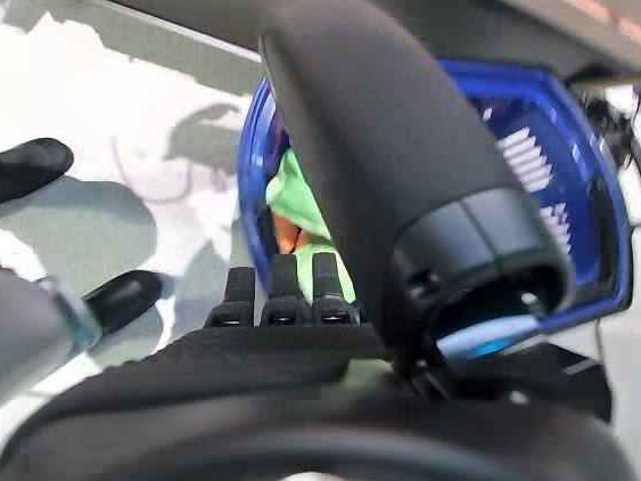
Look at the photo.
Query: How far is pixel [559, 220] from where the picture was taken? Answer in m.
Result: 0.473m
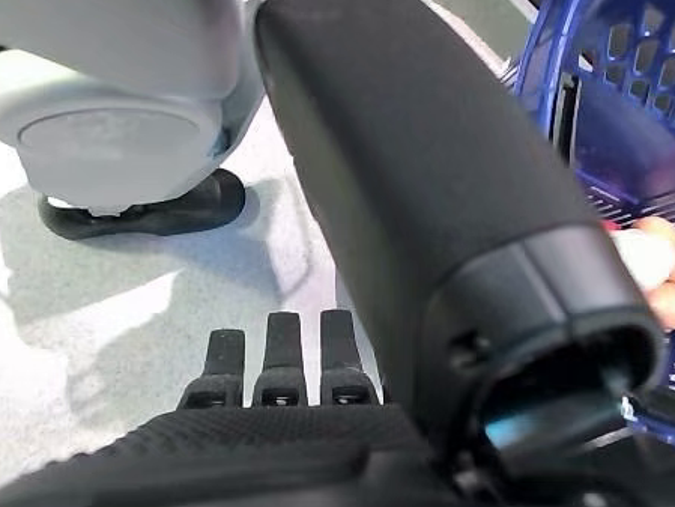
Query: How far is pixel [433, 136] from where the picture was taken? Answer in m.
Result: 0.066m
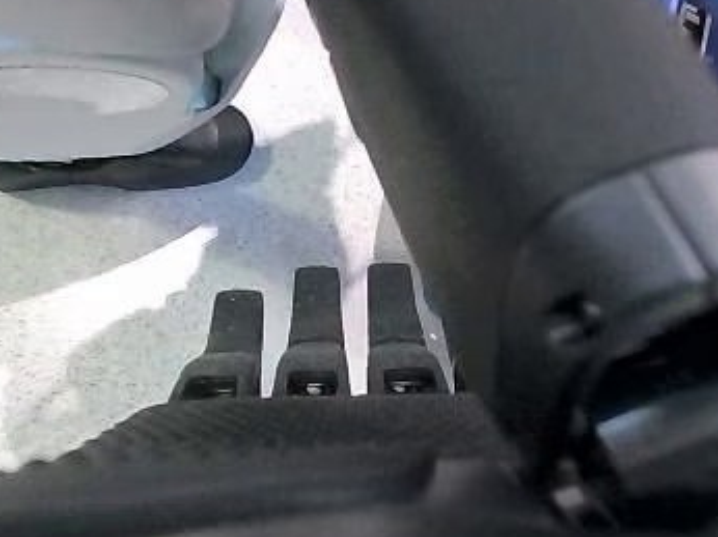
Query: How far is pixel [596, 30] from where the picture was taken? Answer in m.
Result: 0.061m
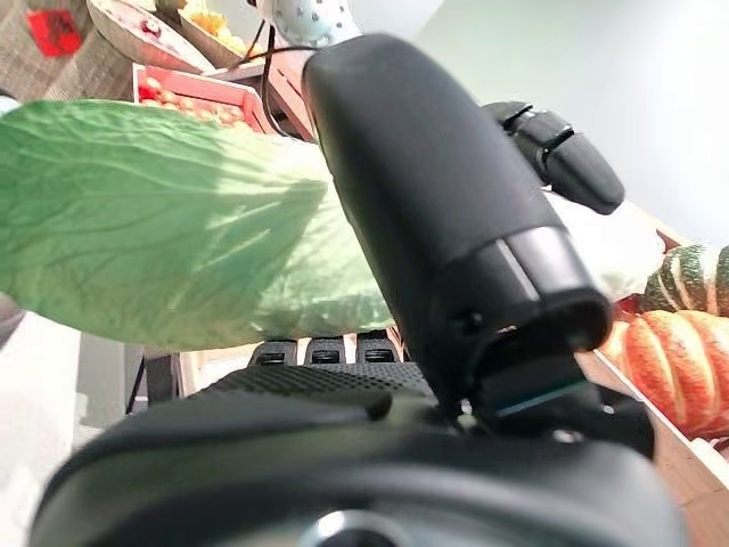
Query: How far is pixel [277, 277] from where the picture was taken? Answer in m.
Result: 0.117m
